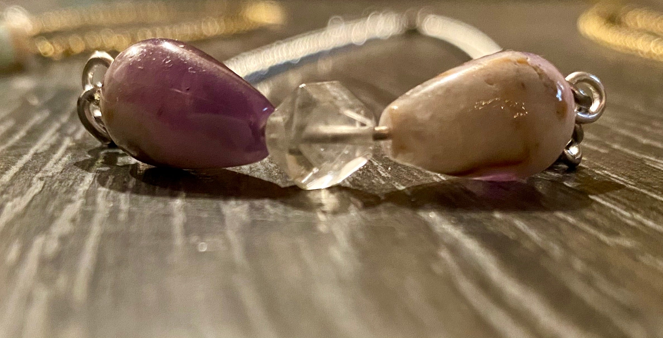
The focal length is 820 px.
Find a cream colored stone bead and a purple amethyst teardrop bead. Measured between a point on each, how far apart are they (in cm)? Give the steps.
Cream colored stone bead: pixel (484, 118), depth ≈ 6.5 cm
Purple amethyst teardrop bead: pixel (182, 107), depth ≈ 6.7 cm
Offset across the image ≈ 2.4 cm
Depth offset = 6.7 - 6.5 = 0.2 cm
Total distance = sqrt(offset across the image^2 + depth offset^2) = sqrt(2.4^2 + 0.2^2) = 2.4 cm
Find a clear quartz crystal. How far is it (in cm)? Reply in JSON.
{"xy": [321, 135], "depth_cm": 6.6}
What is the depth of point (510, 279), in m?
0.06
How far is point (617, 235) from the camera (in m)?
0.06
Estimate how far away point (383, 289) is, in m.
0.06
